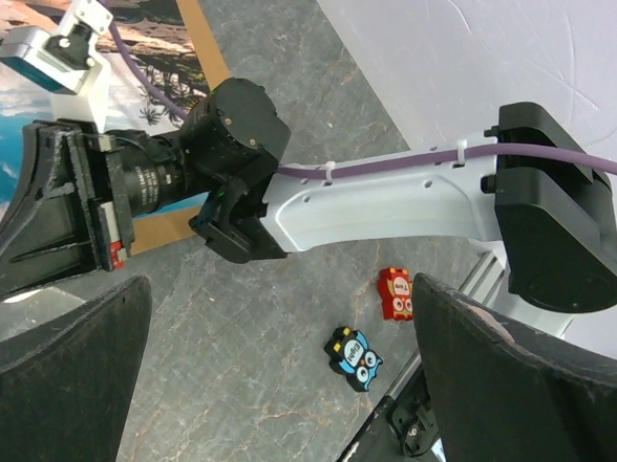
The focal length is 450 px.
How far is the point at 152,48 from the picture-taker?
0.51m

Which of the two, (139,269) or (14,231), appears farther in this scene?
(139,269)

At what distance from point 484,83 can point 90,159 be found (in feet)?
1.99

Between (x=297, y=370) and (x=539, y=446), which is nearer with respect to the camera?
(x=539, y=446)

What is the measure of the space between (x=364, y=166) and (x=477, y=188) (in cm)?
8.4

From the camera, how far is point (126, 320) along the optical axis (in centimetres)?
12.2

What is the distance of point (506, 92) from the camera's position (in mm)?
689

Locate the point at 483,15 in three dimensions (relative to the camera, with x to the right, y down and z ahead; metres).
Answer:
(0.250, -0.311, 0.658)

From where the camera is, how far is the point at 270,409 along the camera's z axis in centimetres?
46.7

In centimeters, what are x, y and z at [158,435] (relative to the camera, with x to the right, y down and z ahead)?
(-13.2, 18.1, 39.3)

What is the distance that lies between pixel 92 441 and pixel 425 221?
258mm

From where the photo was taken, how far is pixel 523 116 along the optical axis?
11.74 inches

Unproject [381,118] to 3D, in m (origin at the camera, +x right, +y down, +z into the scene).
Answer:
(0.120, -0.186, 0.756)

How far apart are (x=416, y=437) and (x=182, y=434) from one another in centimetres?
29.7

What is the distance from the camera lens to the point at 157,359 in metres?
0.41

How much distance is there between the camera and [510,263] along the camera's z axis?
301 mm

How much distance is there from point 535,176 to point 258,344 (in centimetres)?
32.5

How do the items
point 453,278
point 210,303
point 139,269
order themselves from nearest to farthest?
point 139,269 < point 210,303 < point 453,278

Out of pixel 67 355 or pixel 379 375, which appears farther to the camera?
pixel 379 375

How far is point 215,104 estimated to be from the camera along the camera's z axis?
0.30 metres

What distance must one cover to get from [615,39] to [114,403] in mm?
703

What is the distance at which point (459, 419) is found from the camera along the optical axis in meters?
0.11

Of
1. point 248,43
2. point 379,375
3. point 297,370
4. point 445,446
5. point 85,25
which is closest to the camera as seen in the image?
point 445,446
